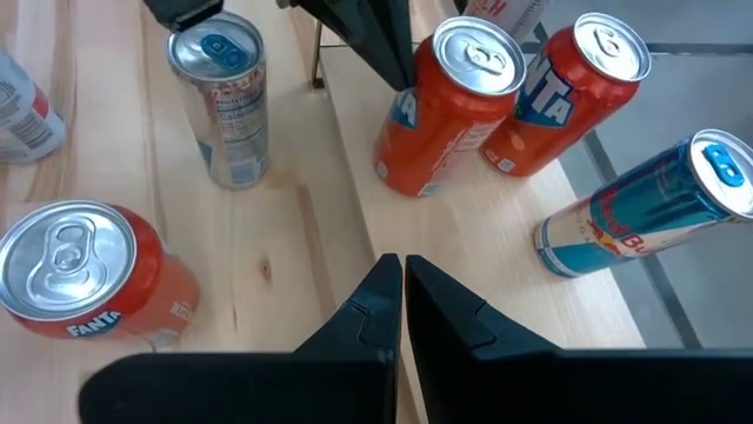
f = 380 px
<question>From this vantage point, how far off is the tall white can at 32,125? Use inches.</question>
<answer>10.6 inches.</answer>
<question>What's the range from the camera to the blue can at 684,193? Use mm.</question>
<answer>197 millimeters.</answer>
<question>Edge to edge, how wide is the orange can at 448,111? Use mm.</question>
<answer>54 millimeters.</answer>
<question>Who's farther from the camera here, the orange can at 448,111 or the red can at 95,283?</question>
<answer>The orange can.</answer>
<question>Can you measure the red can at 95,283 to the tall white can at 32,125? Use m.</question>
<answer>0.186 meters.</answer>
